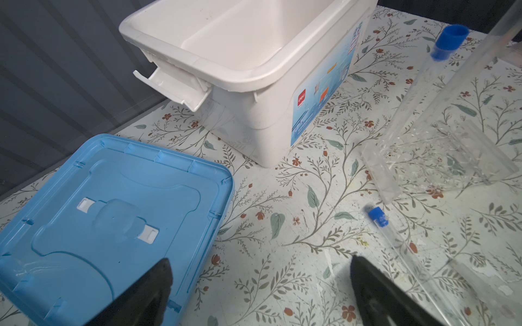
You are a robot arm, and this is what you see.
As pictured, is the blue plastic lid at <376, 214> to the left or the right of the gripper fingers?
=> right
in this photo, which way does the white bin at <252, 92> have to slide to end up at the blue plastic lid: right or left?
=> right
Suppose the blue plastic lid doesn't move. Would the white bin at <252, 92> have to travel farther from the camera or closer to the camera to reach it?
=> farther
